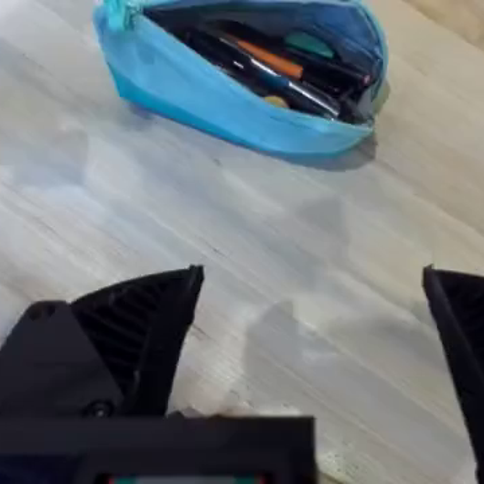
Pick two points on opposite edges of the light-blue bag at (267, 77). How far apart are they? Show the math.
Physical size ≈ 22.1 cm
Endpoints: (113, 77), (383, 77)
Apparent size = 383 - 113 = 270 px
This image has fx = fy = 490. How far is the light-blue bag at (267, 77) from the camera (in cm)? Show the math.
Depth = focal length · physical size / apparent size = 490 · 22.1 / 270 = 40.1 cm
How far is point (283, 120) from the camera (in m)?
0.37
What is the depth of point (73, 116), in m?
0.43
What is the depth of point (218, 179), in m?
0.42
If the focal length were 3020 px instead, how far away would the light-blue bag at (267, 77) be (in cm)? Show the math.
Depth = focal length · physical size / apparent size = 3020 · 22.1 / 270 = 247.2 cm
